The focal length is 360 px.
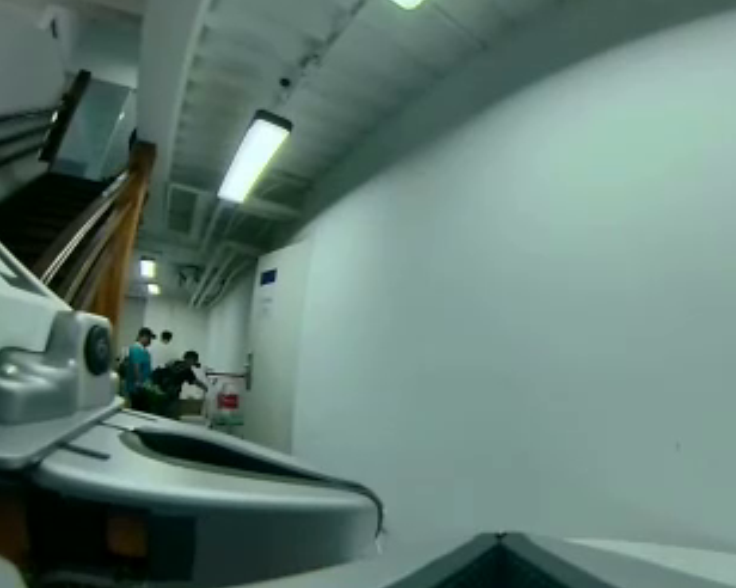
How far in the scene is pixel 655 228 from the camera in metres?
0.67

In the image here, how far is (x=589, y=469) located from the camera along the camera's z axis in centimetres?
68.7

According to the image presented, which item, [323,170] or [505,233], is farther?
[323,170]

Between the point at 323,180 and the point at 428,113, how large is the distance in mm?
1311

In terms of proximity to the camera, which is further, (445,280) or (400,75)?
(400,75)

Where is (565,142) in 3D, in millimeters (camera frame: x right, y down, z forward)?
(558, -493, 977)

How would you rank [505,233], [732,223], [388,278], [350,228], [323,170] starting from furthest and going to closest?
[323,170], [350,228], [388,278], [505,233], [732,223]

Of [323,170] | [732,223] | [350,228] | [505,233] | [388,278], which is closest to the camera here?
[732,223]

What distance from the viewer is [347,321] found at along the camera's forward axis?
6.631 ft

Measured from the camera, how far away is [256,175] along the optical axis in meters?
2.47

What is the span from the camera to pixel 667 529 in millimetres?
475

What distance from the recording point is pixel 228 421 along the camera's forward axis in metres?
3.88

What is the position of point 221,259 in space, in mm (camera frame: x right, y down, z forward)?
(-1853, -456, 4832)

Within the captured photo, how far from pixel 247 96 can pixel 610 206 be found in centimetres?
216.0

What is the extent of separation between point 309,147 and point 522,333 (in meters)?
2.26

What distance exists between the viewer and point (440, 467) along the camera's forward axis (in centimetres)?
117.2

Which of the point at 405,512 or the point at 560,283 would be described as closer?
the point at 560,283

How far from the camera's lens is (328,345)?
7.246ft

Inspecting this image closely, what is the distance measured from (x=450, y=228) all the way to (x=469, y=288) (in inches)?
11.35

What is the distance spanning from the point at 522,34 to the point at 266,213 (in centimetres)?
244.8

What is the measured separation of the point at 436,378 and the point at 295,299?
1.79 metres

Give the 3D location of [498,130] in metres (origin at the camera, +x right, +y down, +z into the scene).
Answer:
(0.439, -0.626, 1.266)

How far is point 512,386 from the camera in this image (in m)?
0.96
